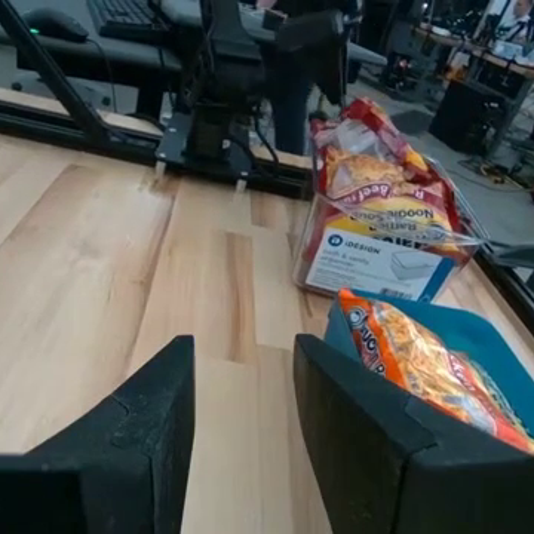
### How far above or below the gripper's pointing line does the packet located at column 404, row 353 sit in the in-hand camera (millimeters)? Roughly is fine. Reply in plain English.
Go 86mm down.

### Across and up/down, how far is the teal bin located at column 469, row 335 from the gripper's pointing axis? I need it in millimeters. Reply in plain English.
In the tool frame, pointing the fingers straight at the teal bin located at column 469, row 335 calls for a shift of 187mm right and 117mm down.

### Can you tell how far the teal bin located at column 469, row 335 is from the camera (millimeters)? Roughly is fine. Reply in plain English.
That's 359mm.

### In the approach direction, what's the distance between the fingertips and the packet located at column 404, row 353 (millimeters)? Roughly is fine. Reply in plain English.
Approximately 144mm.

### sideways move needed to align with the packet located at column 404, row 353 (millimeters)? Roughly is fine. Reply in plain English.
Should be 103mm right.

